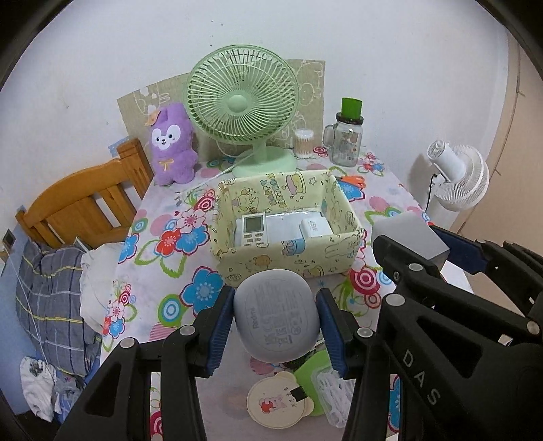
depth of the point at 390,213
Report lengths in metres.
around 0.407 m

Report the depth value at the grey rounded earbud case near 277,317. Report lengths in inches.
around 3.9 in

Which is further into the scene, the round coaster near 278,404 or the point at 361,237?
the point at 361,237

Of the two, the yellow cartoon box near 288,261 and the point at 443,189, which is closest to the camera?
the yellow cartoon box near 288,261

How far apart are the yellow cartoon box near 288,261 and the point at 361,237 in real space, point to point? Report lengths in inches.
around 3.9 in

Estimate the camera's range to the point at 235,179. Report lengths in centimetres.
around 33.9 cm

